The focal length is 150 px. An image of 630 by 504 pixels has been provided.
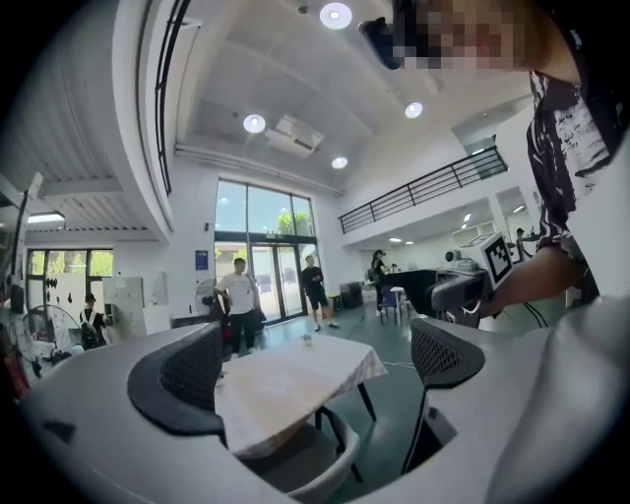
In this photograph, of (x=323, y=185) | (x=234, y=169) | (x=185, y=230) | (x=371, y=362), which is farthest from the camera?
(x=323, y=185)

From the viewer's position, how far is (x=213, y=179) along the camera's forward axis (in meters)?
3.60

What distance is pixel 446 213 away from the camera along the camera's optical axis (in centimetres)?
365.7

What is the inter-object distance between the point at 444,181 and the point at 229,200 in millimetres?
6626

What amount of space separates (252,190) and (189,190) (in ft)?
6.58

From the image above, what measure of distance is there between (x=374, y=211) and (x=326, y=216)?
6.707 ft

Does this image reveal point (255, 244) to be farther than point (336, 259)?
No

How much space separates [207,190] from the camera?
3446mm

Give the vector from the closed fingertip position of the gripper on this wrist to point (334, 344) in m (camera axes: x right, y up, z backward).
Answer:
(0.104, -0.631, -0.873)

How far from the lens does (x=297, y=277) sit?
16.853ft

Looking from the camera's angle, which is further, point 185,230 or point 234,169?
point 234,169

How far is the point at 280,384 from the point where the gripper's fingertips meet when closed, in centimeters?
77.2

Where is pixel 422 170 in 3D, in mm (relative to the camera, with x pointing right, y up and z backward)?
(3430, 2644, -3985)

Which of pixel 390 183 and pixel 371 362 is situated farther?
pixel 390 183

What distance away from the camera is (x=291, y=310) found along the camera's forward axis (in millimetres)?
4705

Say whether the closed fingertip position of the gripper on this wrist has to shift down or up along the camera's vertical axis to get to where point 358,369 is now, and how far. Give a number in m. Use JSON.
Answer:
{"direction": "down", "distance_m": 0.601}

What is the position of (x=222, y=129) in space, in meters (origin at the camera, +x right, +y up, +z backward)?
(-2.920, 3.705, -3.317)

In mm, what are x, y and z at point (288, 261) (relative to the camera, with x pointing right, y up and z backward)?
(-1027, -368, -5047)

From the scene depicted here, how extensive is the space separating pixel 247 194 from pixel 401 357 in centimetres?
557.4

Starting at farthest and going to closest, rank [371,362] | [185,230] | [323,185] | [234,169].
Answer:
[323,185] → [234,169] → [185,230] → [371,362]

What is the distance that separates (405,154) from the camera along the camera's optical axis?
440.2 cm

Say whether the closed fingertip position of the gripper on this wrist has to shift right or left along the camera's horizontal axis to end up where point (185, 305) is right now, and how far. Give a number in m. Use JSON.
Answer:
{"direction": "left", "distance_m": 3.021}

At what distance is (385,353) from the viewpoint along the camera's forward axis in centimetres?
179.0

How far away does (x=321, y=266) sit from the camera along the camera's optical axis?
5.76 meters

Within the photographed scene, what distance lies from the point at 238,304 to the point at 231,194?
3.40 m

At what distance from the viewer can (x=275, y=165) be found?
4.70 metres

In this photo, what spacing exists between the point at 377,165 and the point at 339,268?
14.797 feet
